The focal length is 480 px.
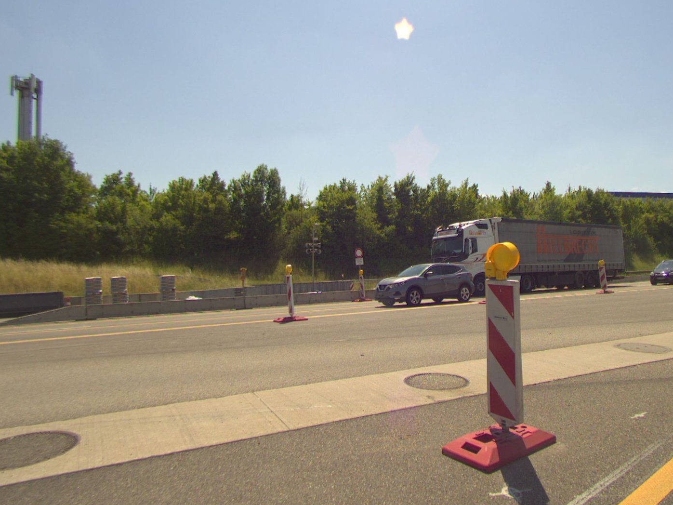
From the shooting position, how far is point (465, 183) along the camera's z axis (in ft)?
191

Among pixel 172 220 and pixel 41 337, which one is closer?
pixel 41 337

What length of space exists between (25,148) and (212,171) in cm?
1652

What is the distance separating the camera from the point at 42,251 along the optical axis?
4389cm

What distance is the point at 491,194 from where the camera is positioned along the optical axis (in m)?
69.6

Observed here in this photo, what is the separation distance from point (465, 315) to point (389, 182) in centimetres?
4687

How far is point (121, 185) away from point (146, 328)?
4591cm

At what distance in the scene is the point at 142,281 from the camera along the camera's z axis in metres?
33.5

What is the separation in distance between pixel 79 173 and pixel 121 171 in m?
7.43

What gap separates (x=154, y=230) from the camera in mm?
48724

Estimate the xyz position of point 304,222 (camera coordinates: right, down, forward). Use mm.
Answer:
(-3443, -3187, 53210)

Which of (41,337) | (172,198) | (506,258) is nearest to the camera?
(41,337)

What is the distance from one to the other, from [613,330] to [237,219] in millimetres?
46595

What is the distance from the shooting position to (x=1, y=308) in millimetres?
23199

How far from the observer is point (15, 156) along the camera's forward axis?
4791 cm

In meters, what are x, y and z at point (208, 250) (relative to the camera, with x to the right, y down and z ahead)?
(-12.94, -0.21, 50.12)

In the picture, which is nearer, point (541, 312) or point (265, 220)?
point (541, 312)

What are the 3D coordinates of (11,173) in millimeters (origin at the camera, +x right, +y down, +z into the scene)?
(-28555, -6728, 44424)

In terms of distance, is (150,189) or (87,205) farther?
(150,189)

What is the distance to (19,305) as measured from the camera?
23530 mm

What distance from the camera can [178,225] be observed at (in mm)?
48854

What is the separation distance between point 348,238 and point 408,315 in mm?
39169

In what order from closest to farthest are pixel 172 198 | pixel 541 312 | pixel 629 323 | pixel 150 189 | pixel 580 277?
1. pixel 629 323
2. pixel 541 312
3. pixel 580 277
4. pixel 172 198
5. pixel 150 189
